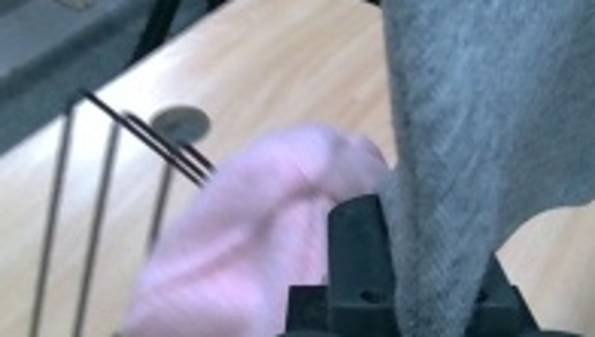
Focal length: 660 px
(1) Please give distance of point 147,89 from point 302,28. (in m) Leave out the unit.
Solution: 0.163
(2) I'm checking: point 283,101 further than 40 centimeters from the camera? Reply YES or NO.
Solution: YES
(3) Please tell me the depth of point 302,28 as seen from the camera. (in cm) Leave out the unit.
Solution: 64.2
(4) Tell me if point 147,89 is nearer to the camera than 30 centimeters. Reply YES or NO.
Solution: NO
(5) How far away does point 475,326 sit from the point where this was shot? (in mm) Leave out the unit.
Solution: 82
